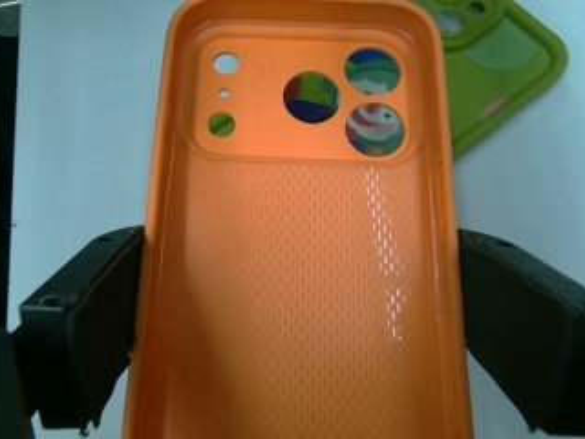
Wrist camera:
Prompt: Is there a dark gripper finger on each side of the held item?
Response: Yes, there is a black finger on both the left and the right.

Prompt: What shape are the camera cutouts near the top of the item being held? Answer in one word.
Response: Round

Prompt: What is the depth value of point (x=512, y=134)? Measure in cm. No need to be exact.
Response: As far as I can tell, point (x=512, y=134) is 17 cm from the camera.

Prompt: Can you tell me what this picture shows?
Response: An orange phone case is held between two black gripper fingers above a pale surface, with a green case partly visible behind it.

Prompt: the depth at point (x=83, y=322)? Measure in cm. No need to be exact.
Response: The distance between the lens and point (x=83, y=322) is 6 cm.

